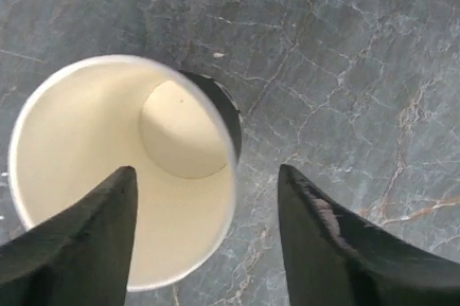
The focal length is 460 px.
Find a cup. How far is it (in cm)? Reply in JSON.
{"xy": [137, 121], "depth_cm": 26.4}
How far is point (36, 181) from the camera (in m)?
0.180
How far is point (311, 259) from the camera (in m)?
0.095
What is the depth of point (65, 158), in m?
0.191
